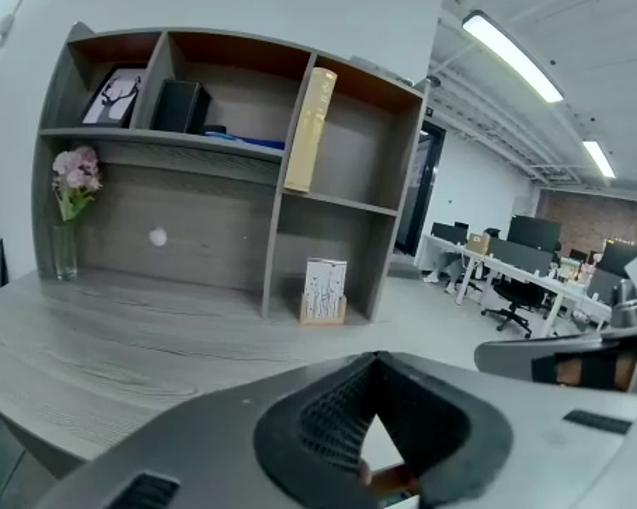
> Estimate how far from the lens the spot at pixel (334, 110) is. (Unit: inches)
Its depth is about 18.4 inches.
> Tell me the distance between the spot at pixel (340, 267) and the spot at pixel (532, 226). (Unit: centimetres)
The distance is about 236.5 centimetres.
